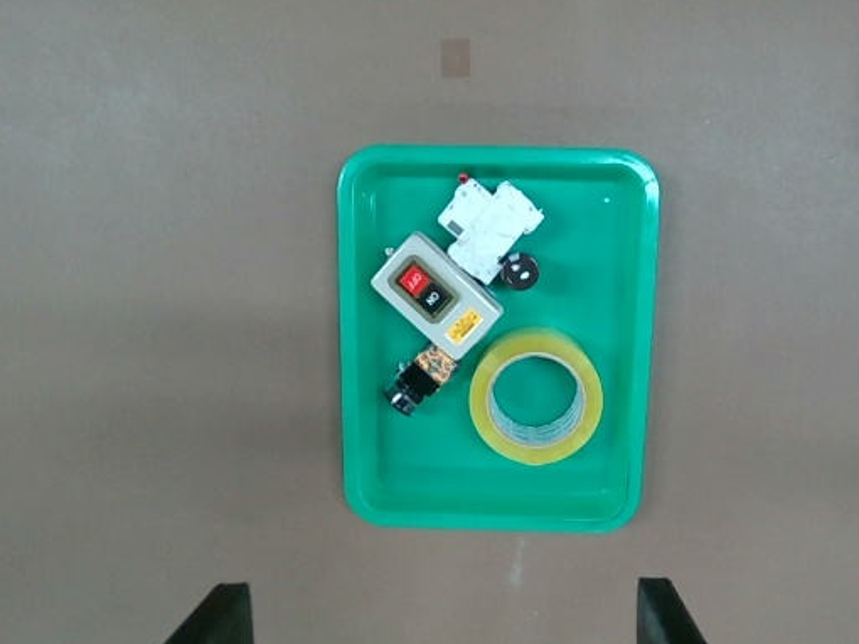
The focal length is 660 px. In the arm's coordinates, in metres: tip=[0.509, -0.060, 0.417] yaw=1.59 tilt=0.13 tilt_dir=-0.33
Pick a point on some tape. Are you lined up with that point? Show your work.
Tape: pixel (534, 400)
Where the gripper would land: (497, 317)
Offset right in the image ≈ 0.032 m
Offset up in the image ≈ -0.077 m
Image right, in the arm's axes = (cos(yaw), sin(yaw)) = (cos(1.59), sin(1.59)) = (-0.019, 1.000)
Image up, in the arm's axes = (-sin(yaw), cos(yaw)) = (-1.000, -0.019)
Move = offset right × image right + offset up × image up = 0.032 × (-0.019, 1.000) + (-0.077) × (-1.000, -0.019) = (0.076, 0.033) m
New position = tip + move = (0.509, -0.060) + (0.076, 0.033) = (0.585, -0.027) m
Length of the move = √(0.076² + 0.033²) = 0.083 m
Lined up (within 0.02 m)? 0.083 ≥ 0.02, so no
